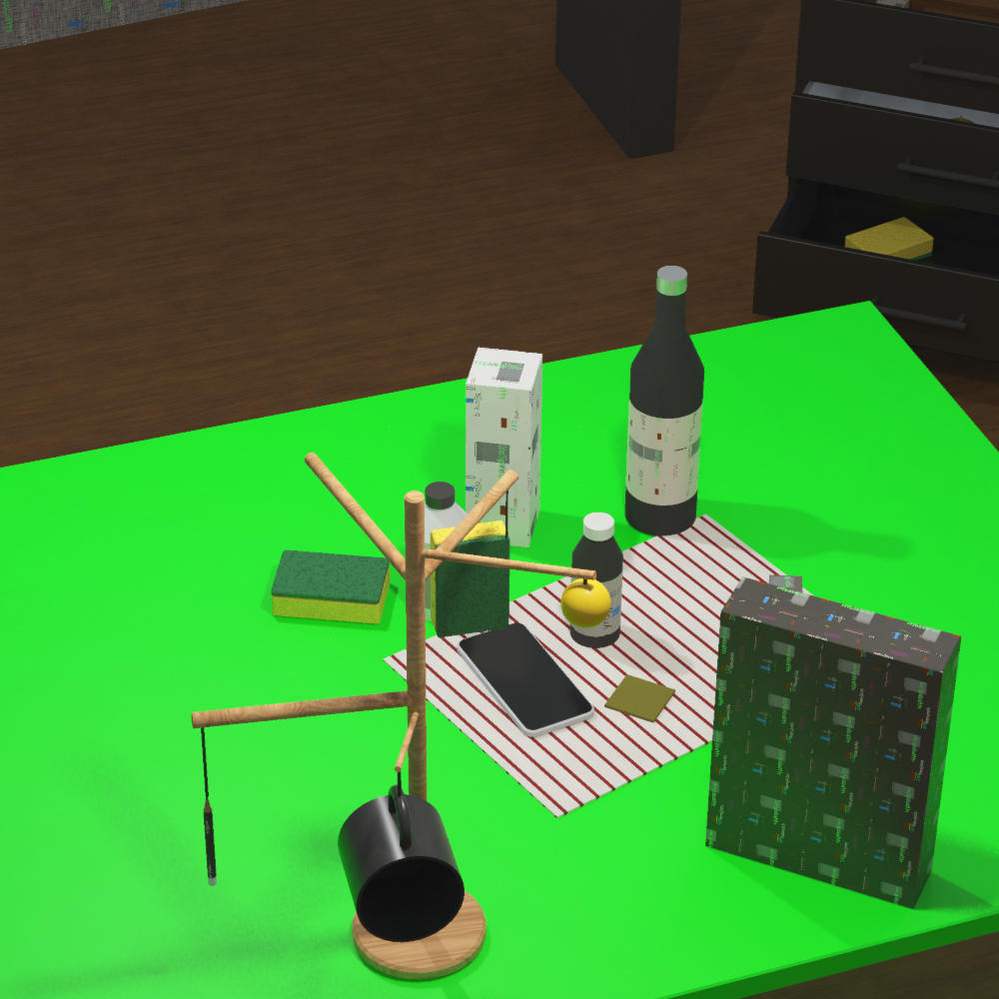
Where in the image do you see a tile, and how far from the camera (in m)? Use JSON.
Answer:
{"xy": [639, 698], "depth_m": 2.914}

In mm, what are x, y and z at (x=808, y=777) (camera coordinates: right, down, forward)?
(276, 248, 2652)

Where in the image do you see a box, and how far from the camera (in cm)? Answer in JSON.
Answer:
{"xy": [504, 436], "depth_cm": 304.1}

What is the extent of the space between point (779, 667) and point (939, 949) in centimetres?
106.3

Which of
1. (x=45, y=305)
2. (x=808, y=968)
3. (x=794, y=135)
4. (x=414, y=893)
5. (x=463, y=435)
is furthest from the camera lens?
(x=45, y=305)

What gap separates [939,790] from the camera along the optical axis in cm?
265.6

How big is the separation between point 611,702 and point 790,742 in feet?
1.013

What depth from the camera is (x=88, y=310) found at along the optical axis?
15.318ft

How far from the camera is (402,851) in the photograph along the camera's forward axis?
239.4cm

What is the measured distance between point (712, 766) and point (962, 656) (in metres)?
0.403

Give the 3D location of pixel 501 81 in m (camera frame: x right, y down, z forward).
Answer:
(0.004, -0.743, 5.287)

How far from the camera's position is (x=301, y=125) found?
202.86 inches

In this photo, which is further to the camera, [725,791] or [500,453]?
[500,453]

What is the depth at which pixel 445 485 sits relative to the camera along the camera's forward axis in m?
2.969

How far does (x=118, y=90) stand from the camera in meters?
5.249

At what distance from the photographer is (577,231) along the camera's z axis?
15.989ft

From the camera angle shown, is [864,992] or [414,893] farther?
[864,992]

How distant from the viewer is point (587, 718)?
2891mm

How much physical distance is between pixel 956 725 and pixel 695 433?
0.418 m
